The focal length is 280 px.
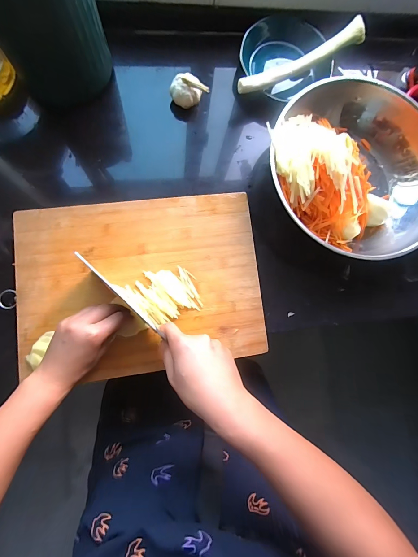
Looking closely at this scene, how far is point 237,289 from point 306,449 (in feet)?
0.774

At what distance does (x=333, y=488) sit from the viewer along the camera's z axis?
27.4cm

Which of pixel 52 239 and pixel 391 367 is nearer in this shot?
pixel 52 239

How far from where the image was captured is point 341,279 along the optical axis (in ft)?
1.670

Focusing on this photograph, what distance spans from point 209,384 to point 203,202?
0.297 meters

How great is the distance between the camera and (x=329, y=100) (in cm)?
43.9

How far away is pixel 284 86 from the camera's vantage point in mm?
536

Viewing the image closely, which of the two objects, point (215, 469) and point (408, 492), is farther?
point (408, 492)

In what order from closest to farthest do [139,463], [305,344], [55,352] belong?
[55,352]
[139,463]
[305,344]

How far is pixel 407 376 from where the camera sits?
4.175 ft

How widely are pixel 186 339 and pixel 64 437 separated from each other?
5.376ft

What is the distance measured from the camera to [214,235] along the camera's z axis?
18.12 inches

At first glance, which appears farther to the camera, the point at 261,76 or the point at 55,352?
the point at 261,76

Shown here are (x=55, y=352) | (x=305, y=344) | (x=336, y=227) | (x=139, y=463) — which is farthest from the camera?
(x=305, y=344)

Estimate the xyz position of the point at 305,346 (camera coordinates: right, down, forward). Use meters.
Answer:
(0.680, 0.481, 1.947)

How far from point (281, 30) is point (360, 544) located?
748 millimetres

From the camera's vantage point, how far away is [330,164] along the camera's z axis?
16.30 inches

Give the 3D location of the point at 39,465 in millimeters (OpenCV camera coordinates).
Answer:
(-873, 961, 1424)

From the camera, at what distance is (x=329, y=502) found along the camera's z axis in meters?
0.266

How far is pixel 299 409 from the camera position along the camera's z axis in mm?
1946

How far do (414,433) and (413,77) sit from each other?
1477mm

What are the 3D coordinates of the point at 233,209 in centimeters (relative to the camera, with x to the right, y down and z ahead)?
(4.2, -11.7, 47.2)

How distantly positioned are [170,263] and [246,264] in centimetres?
12.5
